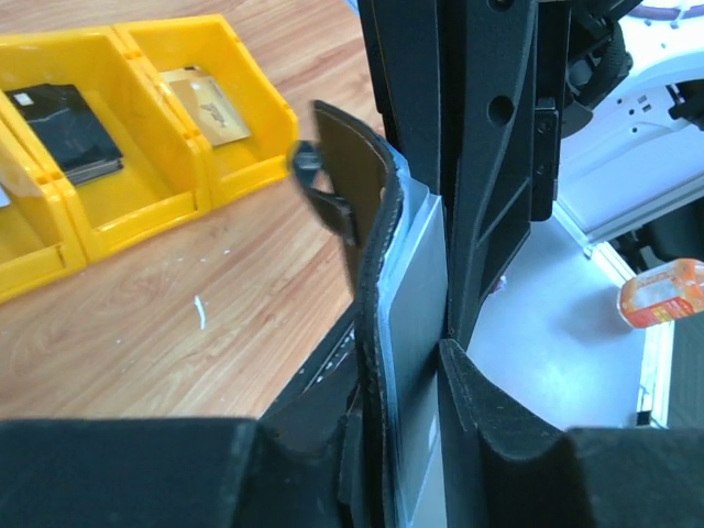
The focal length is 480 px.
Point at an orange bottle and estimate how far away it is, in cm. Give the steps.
Position in the image: (670, 292)
Opposite edges: (670, 261), (688, 316)
Span in the image = √((688 - 670)² + (316 - 261)²) = 58 px
Physical span ≈ 10.2 cm
Depth = focal length · physical span / span in the image = 480 · 10.2 / 58 = 84.4 cm
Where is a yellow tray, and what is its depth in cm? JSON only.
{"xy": [172, 44], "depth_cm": 49.2}
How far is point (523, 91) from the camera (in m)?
0.159
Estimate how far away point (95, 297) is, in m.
0.404
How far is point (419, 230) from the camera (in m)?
0.119
